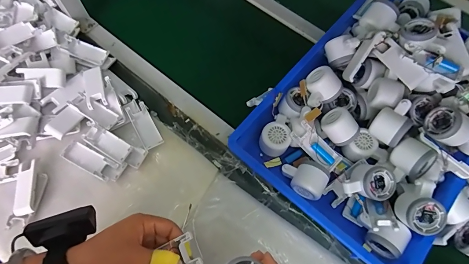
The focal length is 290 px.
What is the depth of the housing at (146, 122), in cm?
58.6
